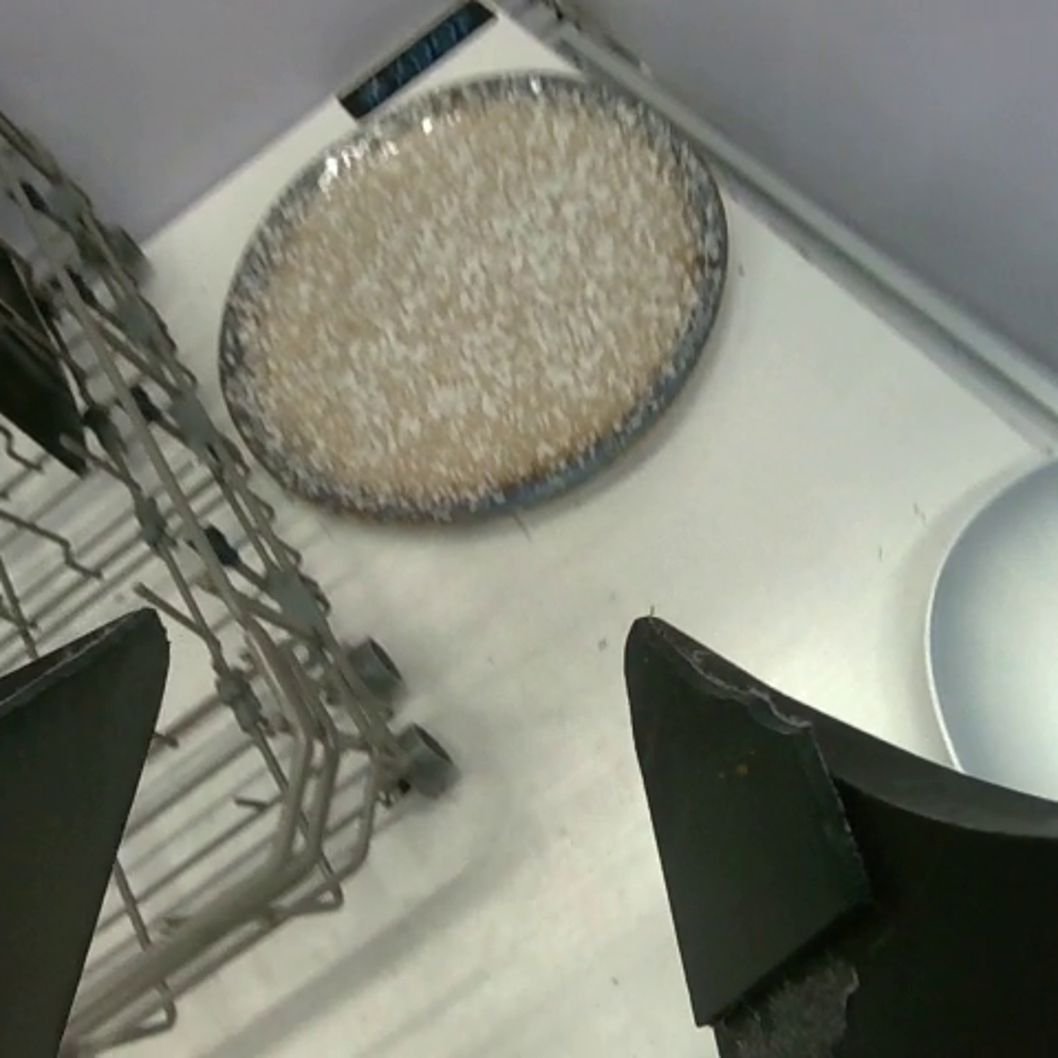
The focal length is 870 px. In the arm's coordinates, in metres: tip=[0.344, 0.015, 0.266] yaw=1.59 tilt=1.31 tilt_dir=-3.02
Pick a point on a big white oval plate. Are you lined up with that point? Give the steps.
Big white oval plate: at (1048, 618)
Where the gripper would land if lowered vertically: (625, 797)
Error right in the picture ≈ 0.164 m
Error up in the picture ≈ 0.058 m
Picture right, in the arm's axes = (cos(yaw), sin(yaw)) = (cos(1.59), sin(1.59)) = (-0.019, 1.000)
Picture up, in the arm's axes = (-sin(yaw), cos(yaw)) = (-1.000, -0.019)
Move = error right × picture right + error up × picture up = 0.164 × (-0.019, 1.000) + 0.058 × (-1.000, -0.019) = (-0.061, 0.163) m
Goal = tip + move = (0.344, 0.015) + (-0.061, 0.163) = (0.283, 0.178) m
Length of the move = √((-0.061)² + 0.163²) = 0.174 m
Lined up (within 0.02 m)? 0.174 ≥ 0.02, so no
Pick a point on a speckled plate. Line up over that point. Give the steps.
Speckled plate: at (474, 287)
Where the gripper would land if lowered vertically: (625, 797)
Error right in the picture ≈ -0.055 m
Error up in the picture ≈ 0.263 m
Picture right, in the arm's axes = (cos(yaw), sin(yaw)) = (cos(1.59), sin(1.59)) = (-0.019, 1.000)
Picture up, in the arm's axes = (-sin(yaw), cos(yaw)) = (-1.000, -0.019)
Move = error right × picture right + error up × picture up = -0.055 × (-0.019, 1.000) + 0.263 × (-1.000, -0.019) = (-0.262, -0.060) m
Goal = tip + move = (0.344, 0.015) + (-0.262, -0.060) = (0.082, -0.045) m
Length of the move = √((-0.262)² + (-0.060)²) = 0.269 m
Lined up already (within 0.02 m)? 0.269 ≥ 0.02, so no
